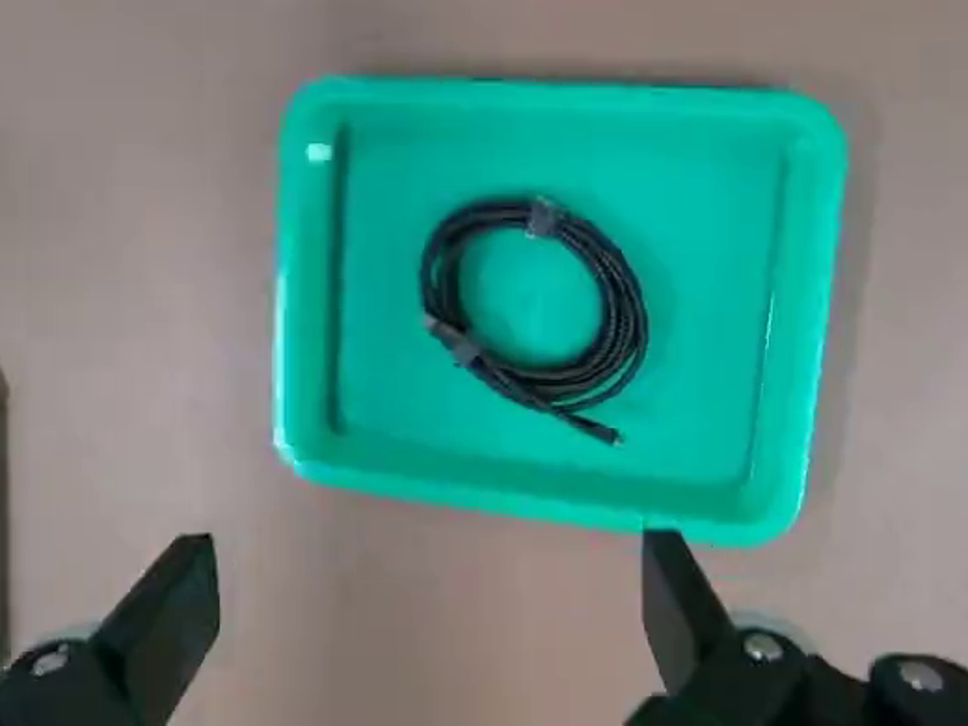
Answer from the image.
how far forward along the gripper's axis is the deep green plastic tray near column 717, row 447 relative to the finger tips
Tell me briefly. 28.4 centimeters from the fingertips.
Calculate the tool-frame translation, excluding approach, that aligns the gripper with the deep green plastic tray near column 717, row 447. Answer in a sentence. Move the gripper 15.8 centimeters right and 8.1 centimeters down.
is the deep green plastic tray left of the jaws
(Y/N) N
